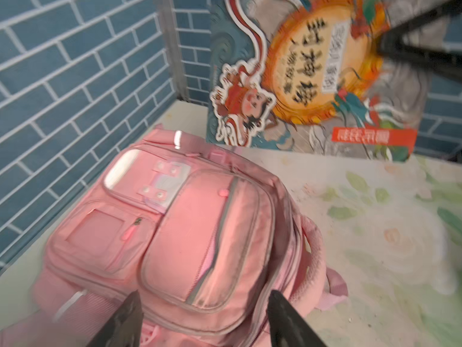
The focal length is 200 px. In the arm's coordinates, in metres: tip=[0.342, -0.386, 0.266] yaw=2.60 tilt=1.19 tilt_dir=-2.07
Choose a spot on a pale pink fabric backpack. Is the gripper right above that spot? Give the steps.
Pale pink fabric backpack: pixel (187, 228)
Where the gripper would land: (221, 338)
Error right in the picture ~ -0.048 m
Error up in the picture ~ 0.137 m
Picture right, in the arm's axes = (cos(yaw), sin(yaw)) = (cos(2.60), sin(2.60)) = (-0.857, 0.516)
Picture up, in the arm's axes = (-sin(yaw), cos(yaw)) = (-0.516, -0.857)
Move = error right * picture right + error up * picture up = -0.048 * (-0.857, 0.516) + 0.137 * (-0.516, -0.857) = (-0.030, -0.142) m
Target = tip + move = (0.342, -0.386) + (-0.030, -0.142) = (0.312, -0.528) m
Length of the move = sqrt((-0.030)**2 + (-0.142)**2) = 0.145 m
Lined up (within 0.02 m)? 0.145 >= 0.02, so no
